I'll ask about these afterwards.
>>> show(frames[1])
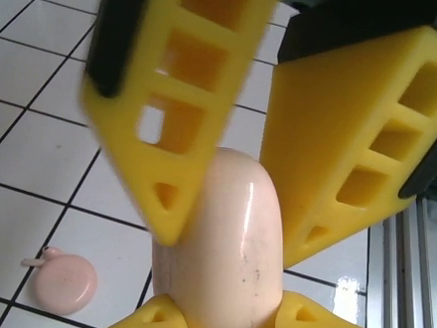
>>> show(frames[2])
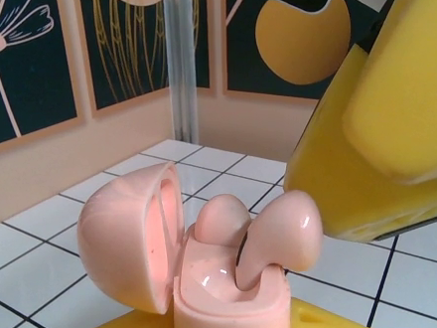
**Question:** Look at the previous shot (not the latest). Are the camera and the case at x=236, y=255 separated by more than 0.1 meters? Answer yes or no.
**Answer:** No.

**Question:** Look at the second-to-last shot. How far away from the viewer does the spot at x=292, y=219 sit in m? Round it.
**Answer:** 0.09

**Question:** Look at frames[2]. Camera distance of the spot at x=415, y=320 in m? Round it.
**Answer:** 0.38

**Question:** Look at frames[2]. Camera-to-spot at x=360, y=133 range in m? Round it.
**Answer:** 0.06

